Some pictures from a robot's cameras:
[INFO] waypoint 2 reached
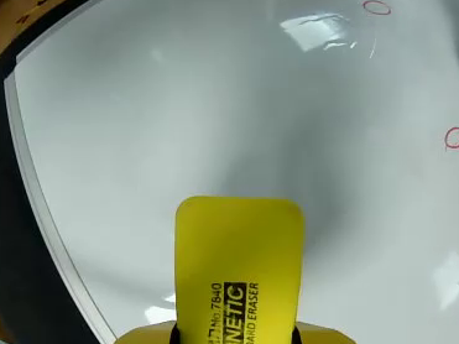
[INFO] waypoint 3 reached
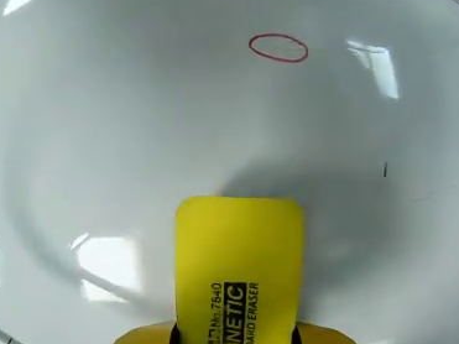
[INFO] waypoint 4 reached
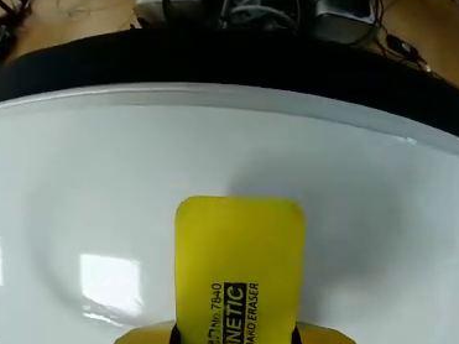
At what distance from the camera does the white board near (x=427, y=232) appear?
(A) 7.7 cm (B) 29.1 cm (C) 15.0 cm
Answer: (C)
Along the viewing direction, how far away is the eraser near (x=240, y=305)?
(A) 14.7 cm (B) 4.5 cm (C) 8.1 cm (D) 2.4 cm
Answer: (C)
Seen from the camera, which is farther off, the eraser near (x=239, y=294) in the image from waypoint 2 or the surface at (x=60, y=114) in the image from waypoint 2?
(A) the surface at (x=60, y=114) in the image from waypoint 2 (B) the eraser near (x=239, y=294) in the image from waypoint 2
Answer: (A)
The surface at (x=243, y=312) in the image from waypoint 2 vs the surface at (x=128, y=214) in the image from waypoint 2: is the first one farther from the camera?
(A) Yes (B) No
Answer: (B)
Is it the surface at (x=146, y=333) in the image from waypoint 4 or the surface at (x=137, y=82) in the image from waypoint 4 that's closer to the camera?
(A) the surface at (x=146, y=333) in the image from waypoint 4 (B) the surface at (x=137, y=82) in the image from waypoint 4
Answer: (A)
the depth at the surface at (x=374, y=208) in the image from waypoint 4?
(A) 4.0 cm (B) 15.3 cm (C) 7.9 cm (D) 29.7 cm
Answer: (B)
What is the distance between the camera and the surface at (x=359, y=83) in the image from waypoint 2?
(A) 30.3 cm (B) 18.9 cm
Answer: (B)
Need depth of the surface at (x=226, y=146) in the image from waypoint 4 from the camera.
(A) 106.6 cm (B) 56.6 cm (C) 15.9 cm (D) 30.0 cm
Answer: (C)
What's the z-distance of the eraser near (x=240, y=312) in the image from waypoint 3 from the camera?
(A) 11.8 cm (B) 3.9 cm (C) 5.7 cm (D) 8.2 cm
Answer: (D)
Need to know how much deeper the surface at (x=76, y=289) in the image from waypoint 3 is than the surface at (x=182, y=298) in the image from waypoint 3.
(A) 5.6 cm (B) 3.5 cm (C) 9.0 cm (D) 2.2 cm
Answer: (A)
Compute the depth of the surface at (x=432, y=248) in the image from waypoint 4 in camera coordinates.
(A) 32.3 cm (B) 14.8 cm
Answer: (B)
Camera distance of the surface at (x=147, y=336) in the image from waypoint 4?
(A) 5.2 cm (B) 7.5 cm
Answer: (B)
